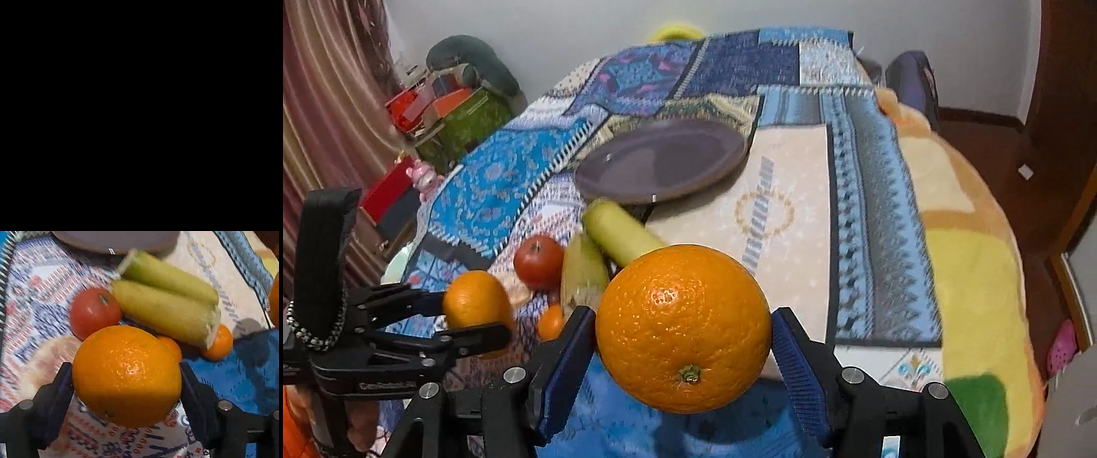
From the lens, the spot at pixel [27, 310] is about 0.179 metres away.
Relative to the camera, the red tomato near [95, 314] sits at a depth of 0.157 metres.
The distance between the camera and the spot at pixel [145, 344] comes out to 0.096 metres.
